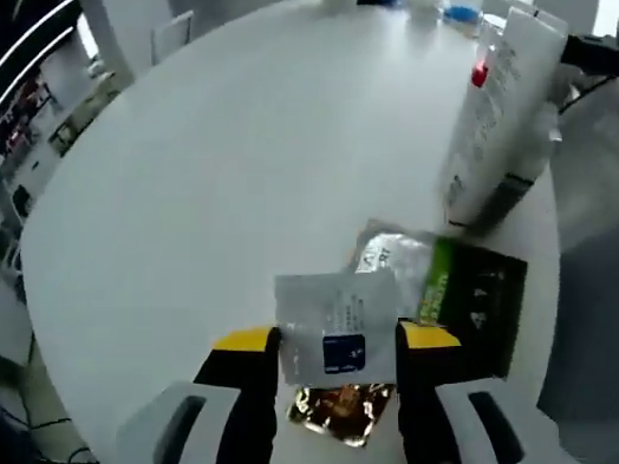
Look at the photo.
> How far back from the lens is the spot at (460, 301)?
~16.3 centimetres
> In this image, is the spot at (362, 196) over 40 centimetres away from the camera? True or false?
false
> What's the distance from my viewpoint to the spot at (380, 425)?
~13.4 centimetres
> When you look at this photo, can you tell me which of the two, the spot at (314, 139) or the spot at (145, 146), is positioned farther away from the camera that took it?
the spot at (145, 146)
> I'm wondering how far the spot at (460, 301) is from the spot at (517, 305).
~6.0 centimetres
